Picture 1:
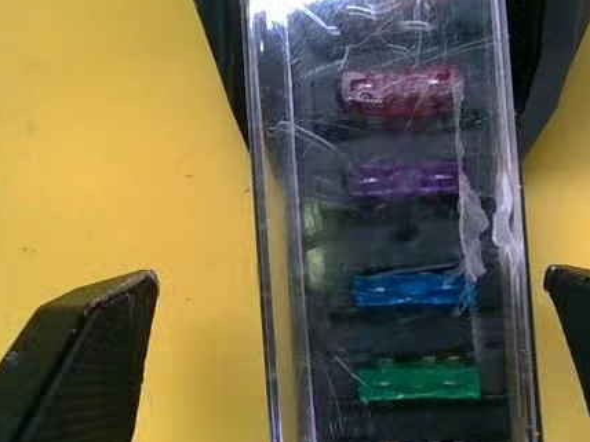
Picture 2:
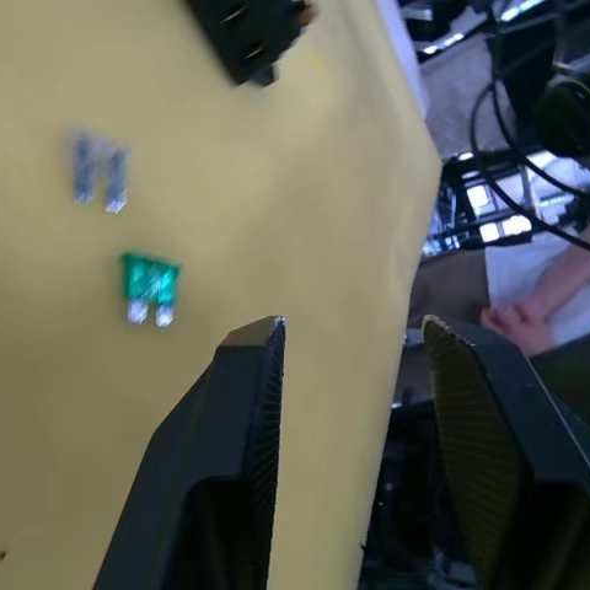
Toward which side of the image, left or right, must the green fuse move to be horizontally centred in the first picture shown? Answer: left
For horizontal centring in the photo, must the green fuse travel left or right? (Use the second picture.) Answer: right
